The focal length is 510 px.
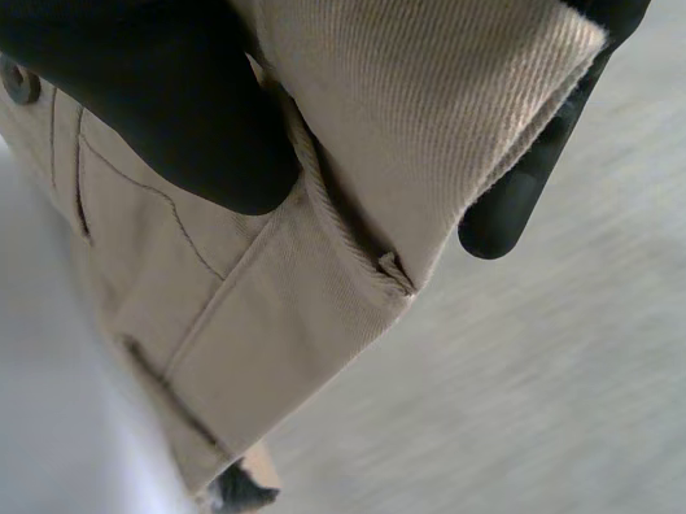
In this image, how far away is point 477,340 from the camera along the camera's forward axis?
0.524 metres

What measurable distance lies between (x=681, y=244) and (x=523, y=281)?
0.161 metres

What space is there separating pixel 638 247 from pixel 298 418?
388 millimetres

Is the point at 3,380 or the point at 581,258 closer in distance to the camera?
the point at 3,380

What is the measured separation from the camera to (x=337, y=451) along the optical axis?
52.4cm

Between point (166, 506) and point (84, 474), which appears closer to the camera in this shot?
point (84, 474)

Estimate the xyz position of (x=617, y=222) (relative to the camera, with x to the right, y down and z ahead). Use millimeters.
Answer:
(282, -35, 524)

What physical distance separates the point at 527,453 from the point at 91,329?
1.491ft

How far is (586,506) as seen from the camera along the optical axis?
496 millimetres

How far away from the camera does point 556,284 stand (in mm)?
523

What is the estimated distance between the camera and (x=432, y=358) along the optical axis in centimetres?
52.6

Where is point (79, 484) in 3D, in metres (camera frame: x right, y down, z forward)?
(-0.203, 0.176, 0.393)

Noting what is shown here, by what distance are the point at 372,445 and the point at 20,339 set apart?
1.103 ft

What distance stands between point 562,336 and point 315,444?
0.272 meters

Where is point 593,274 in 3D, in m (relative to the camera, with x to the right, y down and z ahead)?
(0.254, 0.018, 0.520)

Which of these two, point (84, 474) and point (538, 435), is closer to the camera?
point (84, 474)

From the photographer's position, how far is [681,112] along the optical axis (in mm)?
530

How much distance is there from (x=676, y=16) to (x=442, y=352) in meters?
0.439

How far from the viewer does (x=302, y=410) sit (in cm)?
53.2

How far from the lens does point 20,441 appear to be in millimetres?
356

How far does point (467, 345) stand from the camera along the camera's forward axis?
52.4 cm
